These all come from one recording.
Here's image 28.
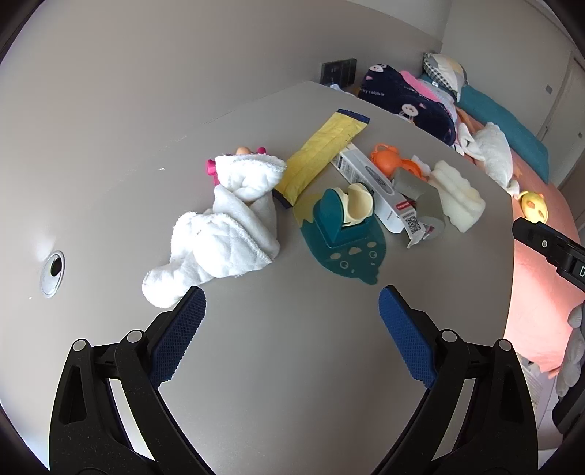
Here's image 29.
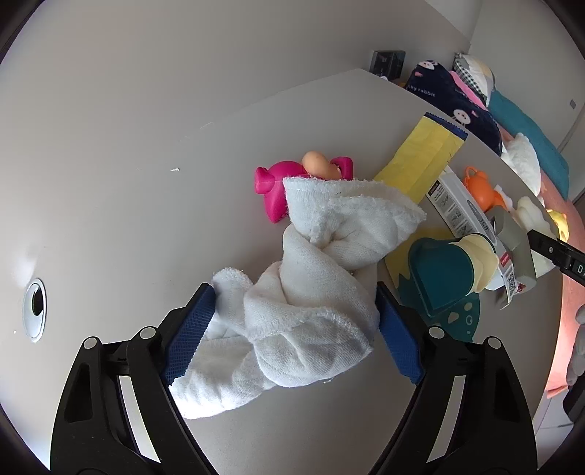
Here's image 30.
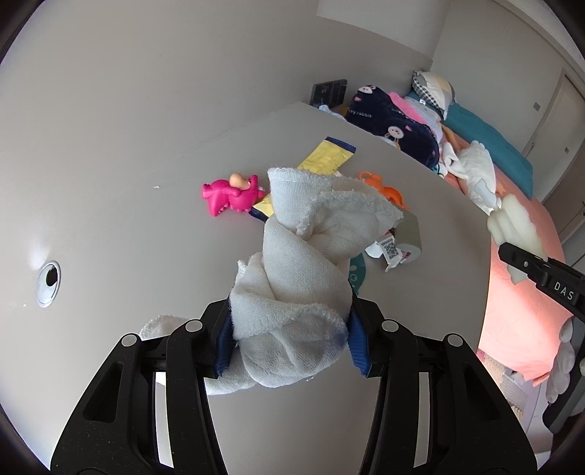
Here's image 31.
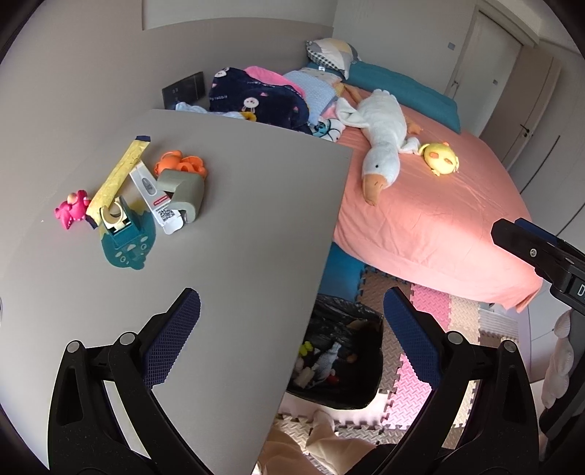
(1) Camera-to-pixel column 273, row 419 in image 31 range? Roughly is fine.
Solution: Close to 143 millimetres.
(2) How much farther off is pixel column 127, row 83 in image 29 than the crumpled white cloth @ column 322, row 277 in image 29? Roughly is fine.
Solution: By about 32 millimetres.
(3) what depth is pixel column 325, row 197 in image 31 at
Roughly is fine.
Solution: Roughly 299 millimetres.
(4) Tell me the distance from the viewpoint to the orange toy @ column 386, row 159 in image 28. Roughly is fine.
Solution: 239 millimetres or so.
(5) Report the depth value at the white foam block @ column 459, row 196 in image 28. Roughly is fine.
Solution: I'd say 200 millimetres.
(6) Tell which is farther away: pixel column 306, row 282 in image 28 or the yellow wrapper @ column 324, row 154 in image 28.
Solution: The yellow wrapper @ column 324, row 154 in image 28 is farther.
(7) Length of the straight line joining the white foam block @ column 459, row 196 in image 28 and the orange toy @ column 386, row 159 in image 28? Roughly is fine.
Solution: Estimated: 97 millimetres.
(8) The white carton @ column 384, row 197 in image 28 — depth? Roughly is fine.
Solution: Close to 205 millimetres.
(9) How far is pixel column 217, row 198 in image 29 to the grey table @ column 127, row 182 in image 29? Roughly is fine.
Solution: Approximately 101 millimetres.
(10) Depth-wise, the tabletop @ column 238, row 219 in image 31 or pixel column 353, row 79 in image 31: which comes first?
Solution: Should be the tabletop @ column 238, row 219 in image 31.
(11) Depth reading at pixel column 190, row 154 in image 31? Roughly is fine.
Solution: Estimated at 323 millimetres.
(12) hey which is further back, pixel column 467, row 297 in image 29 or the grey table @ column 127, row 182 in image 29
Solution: The grey table @ column 127, row 182 in image 29.
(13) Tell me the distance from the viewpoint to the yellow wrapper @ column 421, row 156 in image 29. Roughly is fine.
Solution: The yellow wrapper @ column 421, row 156 in image 29 sits about 148 millimetres away.
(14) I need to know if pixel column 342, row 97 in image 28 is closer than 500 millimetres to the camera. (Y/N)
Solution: Y
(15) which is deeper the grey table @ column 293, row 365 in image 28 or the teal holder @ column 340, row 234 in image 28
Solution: The teal holder is the farther one.
